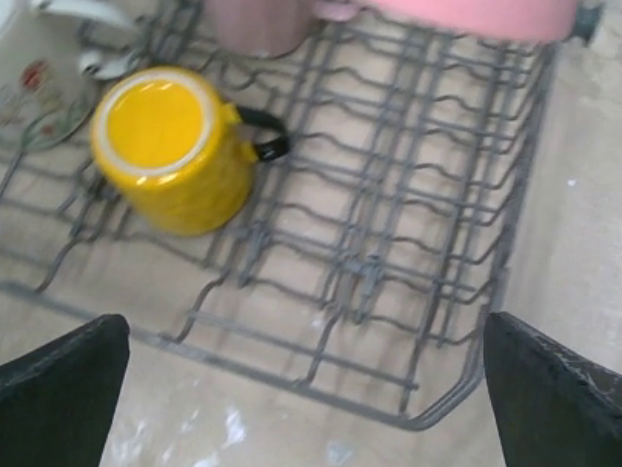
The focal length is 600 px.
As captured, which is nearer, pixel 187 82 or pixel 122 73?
pixel 187 82

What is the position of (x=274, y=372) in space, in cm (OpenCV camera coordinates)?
(-2.4, 9.4, 40.8)

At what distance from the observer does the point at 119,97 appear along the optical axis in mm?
370

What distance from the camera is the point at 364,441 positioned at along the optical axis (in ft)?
1.28

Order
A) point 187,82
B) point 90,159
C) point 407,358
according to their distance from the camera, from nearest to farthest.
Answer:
1. point 187,82
2. point 407,358
3. point 90,159

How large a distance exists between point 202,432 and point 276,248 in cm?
13.3

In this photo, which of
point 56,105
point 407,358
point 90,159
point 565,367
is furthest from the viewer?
point 90,159

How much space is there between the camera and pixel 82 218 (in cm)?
44.2

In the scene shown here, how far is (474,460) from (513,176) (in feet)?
0.66

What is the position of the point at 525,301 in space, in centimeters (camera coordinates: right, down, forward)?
(14.9, 4.7, 41.0)

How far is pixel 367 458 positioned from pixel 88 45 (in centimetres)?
38.4

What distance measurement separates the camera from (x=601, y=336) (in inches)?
15.74

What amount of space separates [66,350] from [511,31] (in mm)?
152

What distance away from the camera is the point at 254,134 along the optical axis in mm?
432

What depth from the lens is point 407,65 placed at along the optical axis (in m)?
0.47

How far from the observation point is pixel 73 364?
0.12 metres

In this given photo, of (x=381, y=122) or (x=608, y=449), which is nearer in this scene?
(x=608, y=449)

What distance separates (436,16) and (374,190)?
0.848 ft

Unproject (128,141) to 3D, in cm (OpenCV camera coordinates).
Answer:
(-10.8, -5.5, 36.1)

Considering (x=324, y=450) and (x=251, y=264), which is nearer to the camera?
(x=324, y=450)

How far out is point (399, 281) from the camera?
41.6cm

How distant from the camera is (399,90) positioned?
458 mm

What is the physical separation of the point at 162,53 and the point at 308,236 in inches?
7.72
